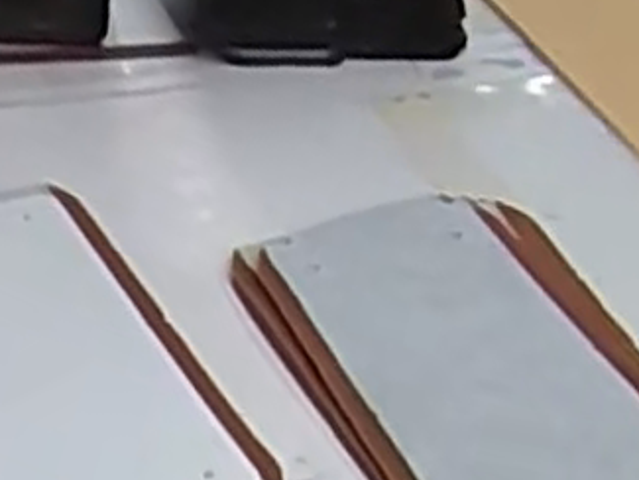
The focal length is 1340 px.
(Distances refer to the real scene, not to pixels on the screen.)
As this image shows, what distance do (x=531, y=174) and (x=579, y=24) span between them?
0.364 m

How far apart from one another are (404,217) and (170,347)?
142 millimetres

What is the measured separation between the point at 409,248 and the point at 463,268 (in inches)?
1.12

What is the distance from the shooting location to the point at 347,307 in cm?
61.4

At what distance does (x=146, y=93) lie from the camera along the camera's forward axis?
78.0cm

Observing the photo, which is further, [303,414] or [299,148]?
[299,148]

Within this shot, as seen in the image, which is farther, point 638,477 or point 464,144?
point 464,144

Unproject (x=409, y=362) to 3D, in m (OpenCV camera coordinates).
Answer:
(0.039, 0.053, 0.579)

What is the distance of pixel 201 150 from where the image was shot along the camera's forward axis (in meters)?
0.752

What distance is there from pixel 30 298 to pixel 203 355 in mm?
82

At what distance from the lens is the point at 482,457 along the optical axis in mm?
533

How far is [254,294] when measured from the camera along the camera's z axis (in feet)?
2.055

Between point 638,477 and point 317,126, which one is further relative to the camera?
point 317,126

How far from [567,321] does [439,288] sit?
0.062 metres

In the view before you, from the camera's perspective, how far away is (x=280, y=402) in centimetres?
57.1

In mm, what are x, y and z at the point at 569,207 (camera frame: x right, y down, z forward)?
(131, -18, 699)

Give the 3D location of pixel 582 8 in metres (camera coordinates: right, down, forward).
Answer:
(0.203, -0.179, 1.036)

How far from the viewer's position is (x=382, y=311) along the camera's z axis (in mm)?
612

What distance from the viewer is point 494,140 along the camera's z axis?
0.756 meters

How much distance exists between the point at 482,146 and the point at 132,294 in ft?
0.745

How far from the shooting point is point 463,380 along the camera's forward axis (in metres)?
0.570
